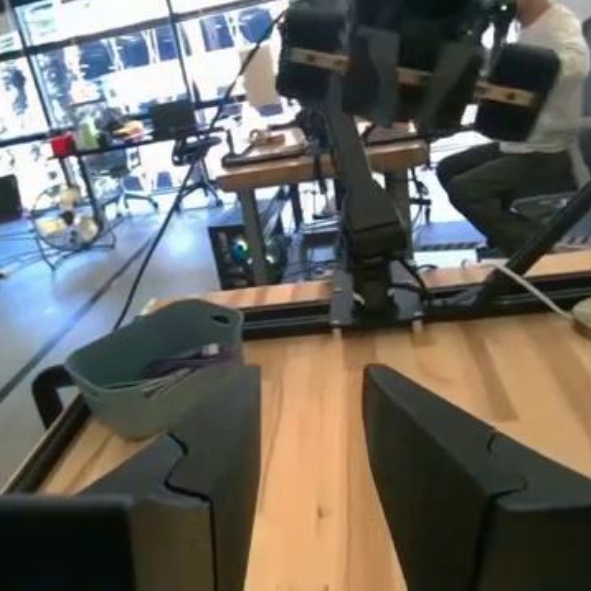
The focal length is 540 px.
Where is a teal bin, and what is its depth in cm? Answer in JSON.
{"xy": [193, 324], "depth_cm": 75.6}
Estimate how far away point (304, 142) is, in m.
2.080
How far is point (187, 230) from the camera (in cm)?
412.7
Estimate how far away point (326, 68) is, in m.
0.383
